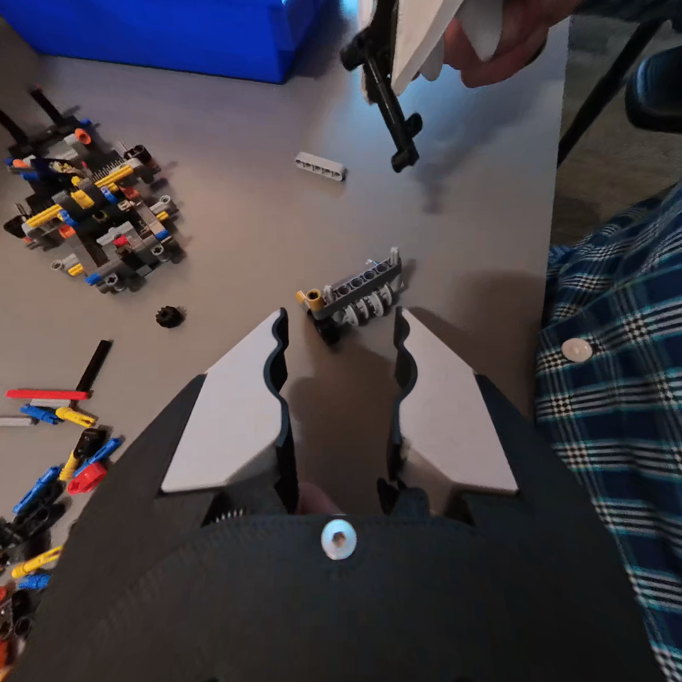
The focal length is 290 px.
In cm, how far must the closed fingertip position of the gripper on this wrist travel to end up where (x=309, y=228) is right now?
8.1

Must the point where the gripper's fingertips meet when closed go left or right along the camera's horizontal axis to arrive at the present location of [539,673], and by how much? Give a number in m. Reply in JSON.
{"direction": "right", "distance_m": 0.025}

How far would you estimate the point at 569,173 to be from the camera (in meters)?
1.152

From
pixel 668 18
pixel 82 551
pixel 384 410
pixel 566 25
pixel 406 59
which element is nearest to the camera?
pixel 82 551

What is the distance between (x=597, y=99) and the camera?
475 mm

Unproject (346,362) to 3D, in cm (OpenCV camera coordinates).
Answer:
(0.3, 1.2, 16.4)

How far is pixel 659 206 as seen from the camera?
140mm

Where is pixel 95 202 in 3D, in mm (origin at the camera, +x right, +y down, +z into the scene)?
(-158, -89, 184)

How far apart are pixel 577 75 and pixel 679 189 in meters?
1.965

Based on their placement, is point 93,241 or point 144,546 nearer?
point 144,546

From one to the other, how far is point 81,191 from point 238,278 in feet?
0.376

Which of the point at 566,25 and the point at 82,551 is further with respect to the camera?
the point at 566,25

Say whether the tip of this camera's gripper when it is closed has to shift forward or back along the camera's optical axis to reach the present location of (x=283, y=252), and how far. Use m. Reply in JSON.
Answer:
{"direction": "forward", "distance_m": 0.041}

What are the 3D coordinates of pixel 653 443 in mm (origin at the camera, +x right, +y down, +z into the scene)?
(111, 37, 102)

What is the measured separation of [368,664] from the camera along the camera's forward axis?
0.037 m

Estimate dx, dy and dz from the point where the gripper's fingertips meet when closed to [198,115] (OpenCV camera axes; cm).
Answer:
(-12.1, -17.5, 9.0)

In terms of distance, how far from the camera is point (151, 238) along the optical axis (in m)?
0.178

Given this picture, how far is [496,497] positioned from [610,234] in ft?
0.589

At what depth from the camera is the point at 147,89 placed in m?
0.257

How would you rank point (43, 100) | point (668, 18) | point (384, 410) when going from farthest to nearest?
point (43, 100) > point (668, 18) > point (384, 410)

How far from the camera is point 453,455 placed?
0.219 feet

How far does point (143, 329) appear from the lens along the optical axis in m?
0.178

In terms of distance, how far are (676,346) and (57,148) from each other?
0.409m

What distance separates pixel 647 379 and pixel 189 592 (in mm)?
148

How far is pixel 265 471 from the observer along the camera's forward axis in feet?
0.227

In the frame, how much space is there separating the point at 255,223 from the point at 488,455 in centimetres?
19.8
